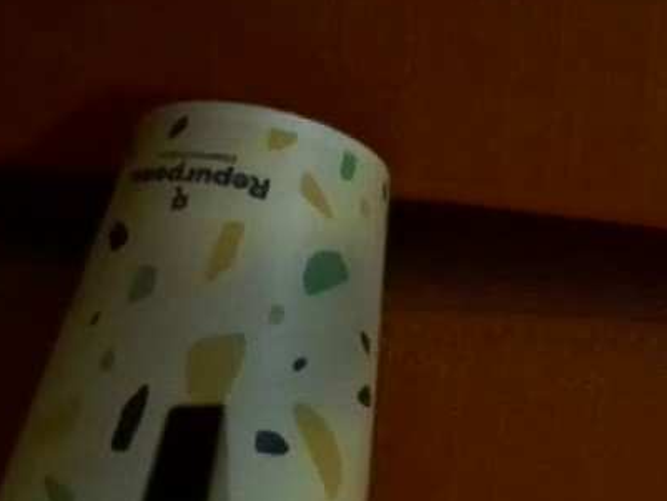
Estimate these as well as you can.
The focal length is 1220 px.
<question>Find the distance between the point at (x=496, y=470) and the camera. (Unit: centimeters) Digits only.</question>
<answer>30.2</answer>
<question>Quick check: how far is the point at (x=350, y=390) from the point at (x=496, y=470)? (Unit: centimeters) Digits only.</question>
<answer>7.1</answer>
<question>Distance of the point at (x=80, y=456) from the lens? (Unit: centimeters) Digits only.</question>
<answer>23.2</answer>
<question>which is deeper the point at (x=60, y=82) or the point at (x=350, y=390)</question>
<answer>point at (x=60, y=82)</answer>
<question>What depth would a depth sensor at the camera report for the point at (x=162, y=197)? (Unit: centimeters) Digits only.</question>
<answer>25.6</answer>
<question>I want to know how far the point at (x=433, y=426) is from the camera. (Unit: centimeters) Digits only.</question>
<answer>30.3</answer>
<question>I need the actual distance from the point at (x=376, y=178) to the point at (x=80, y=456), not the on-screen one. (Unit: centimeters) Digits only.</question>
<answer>9.1</answer>
